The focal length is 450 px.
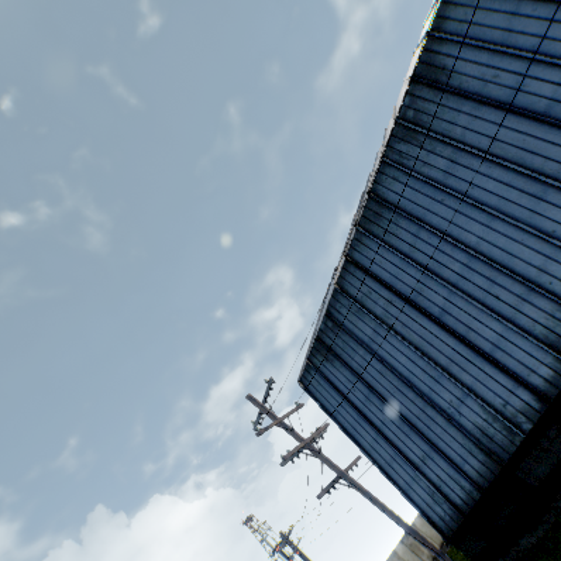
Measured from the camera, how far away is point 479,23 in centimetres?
1461

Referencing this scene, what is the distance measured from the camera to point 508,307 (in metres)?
14.3

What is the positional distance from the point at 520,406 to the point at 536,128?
28.2 feet

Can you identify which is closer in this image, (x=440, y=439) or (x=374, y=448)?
(x=440, y=439)

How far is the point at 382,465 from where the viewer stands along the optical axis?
18.8 m

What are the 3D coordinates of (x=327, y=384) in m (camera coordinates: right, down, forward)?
(2.37, 5.04, 21.12)

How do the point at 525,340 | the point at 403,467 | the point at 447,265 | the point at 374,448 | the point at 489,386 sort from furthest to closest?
1. the point at 374,448
2. the point at 403,467
3. the point at 447,265
4. the point at 489,386
5. the point at 525,340

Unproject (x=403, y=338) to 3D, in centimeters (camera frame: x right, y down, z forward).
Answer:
(497, 239, 1750)

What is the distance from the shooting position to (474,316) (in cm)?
1519

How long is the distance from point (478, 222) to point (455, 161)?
2.25m

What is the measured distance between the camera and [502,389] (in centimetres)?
1453

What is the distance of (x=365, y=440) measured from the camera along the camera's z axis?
1945cm

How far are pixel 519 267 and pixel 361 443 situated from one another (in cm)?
1038

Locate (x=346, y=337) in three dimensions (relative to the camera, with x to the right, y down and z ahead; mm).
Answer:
(3057, 2653, 19992)

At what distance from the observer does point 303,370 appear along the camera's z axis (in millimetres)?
22427

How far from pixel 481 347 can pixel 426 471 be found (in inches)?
225

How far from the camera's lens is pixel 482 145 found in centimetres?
1471

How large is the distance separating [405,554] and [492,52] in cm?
3550

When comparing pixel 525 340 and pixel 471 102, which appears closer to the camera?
pixel 525 340

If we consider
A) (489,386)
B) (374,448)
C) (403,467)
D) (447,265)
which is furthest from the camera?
(374,448)

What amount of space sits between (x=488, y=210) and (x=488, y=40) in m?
5.24

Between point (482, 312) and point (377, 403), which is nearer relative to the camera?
point (482, 312)

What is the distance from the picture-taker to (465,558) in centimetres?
2489
